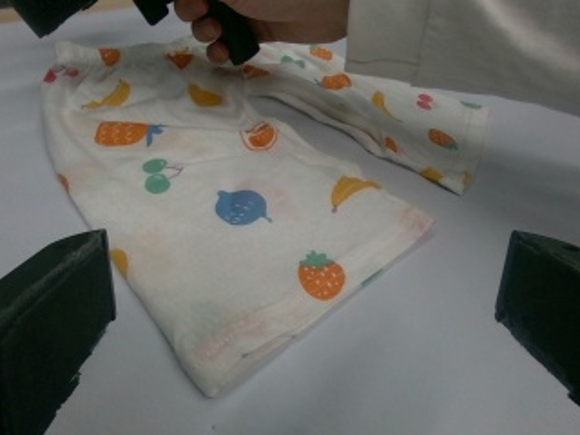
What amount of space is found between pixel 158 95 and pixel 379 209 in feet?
0.58

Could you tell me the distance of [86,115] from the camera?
0.25 meters

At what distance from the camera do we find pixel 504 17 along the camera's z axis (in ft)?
0.70

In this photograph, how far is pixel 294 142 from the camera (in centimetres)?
26.9

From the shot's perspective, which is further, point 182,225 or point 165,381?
point 182,225

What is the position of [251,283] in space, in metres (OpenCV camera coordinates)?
(-0.018, 0.031, 0.181)

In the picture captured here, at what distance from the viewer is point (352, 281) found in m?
0.19

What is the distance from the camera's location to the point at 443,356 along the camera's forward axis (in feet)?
0.58

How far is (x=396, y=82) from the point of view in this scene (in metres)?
0.39

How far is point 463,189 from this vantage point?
272mm

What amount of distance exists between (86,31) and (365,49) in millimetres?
267

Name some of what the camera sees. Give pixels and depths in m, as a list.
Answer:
- cloth (249, 209): 0.217 m

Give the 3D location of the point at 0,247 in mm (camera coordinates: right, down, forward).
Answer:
(-131, 14, 170)

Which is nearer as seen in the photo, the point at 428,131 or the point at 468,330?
the point at 468,330

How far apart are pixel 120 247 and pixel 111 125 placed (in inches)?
4.14

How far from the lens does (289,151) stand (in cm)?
26.2

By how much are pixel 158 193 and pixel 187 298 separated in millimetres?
71

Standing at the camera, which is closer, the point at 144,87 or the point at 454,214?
the point at 454,214
